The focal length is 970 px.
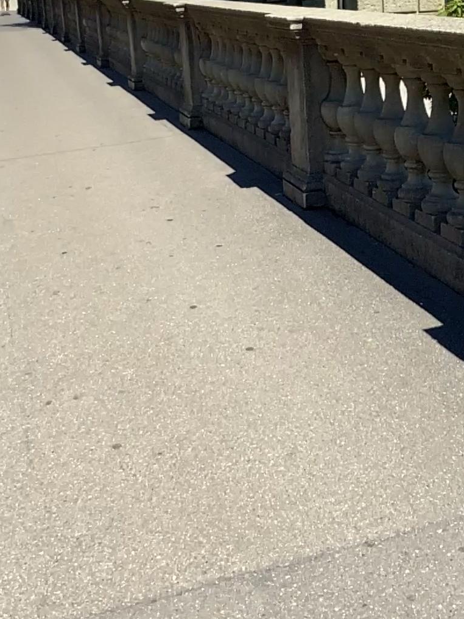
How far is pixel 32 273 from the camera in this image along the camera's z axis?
176 inches

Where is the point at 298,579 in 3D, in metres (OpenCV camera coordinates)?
(0.15, 0.60, 2.25)

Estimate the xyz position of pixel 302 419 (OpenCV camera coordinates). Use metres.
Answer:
(0.21, 0.33, 2.98)

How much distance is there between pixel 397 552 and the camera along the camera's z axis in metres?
2.30

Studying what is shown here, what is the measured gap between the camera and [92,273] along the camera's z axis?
174 inches

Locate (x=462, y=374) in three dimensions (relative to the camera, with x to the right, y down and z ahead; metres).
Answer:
(0.75, 0.21, 3.17)

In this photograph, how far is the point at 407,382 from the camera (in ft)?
10.3

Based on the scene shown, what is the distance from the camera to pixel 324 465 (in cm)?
270

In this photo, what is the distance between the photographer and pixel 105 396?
10.8 ft

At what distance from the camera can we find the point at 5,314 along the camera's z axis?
4055mm

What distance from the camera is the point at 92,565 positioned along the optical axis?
93.9 inches

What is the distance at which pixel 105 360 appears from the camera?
3.57m
